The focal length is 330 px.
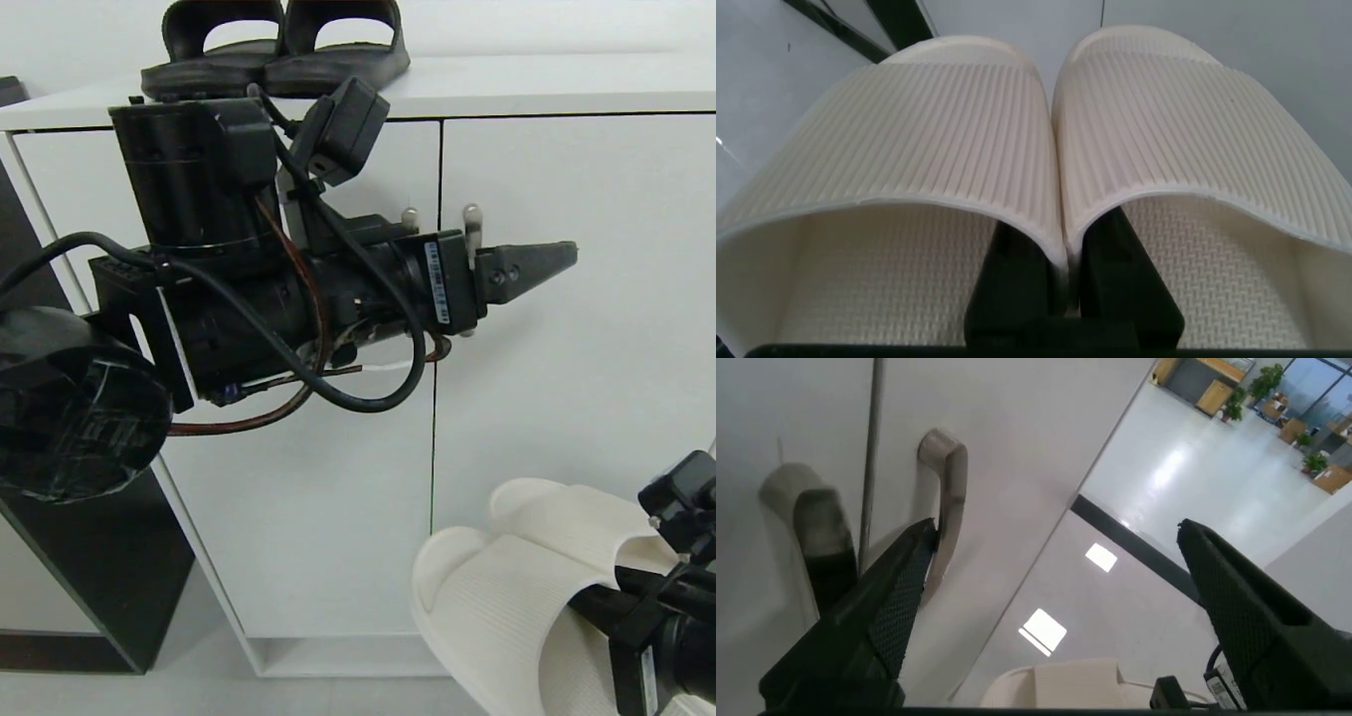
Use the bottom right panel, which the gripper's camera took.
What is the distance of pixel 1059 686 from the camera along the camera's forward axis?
10.21 inches

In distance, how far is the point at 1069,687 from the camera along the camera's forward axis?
0.26 m

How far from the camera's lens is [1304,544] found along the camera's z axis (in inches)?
46.03

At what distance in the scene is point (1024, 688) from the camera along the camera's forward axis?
0.881 ft
